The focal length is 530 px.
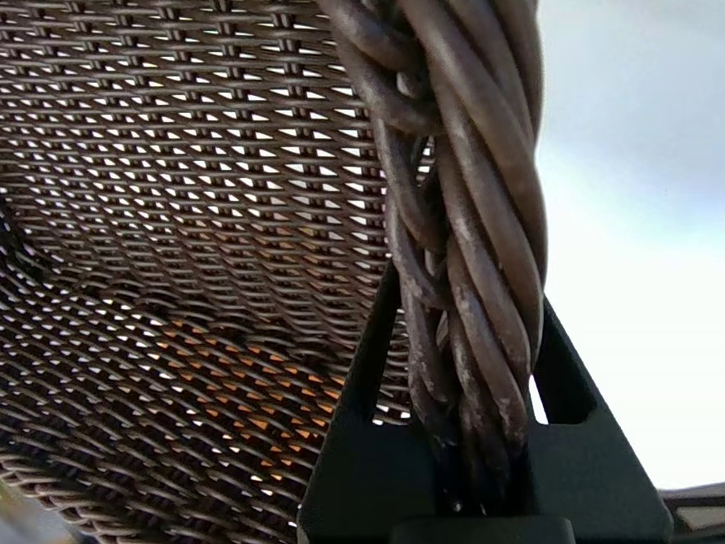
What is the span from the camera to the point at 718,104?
9.62 inches

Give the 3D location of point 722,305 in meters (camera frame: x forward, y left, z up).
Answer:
(0.291, -0.211, -0.020)

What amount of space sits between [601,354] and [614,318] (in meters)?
0.03

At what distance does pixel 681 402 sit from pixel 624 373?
1.56 inches

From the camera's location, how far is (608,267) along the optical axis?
326mm

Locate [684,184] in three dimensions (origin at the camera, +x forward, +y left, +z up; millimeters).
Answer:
(272, -175, 48)

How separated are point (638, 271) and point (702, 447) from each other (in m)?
0.14

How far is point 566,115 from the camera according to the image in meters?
0.29

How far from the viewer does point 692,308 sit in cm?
30.2

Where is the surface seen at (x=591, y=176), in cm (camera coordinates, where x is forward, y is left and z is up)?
(30.4, -13.7, 5.7)

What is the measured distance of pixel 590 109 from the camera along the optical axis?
0.28 meters

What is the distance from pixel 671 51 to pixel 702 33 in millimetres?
15

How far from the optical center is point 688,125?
0.26 meters

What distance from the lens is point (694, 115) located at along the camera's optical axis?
254 mm

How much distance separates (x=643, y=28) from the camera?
0.25m

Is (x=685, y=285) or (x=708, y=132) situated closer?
(x=708, y=132)

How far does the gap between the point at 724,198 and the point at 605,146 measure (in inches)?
2.65

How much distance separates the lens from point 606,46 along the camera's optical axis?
26.3cm

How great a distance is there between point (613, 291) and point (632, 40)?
0.15m

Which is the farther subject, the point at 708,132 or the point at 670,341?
the point at 670,341

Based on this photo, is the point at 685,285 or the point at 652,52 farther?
the point at 685,285
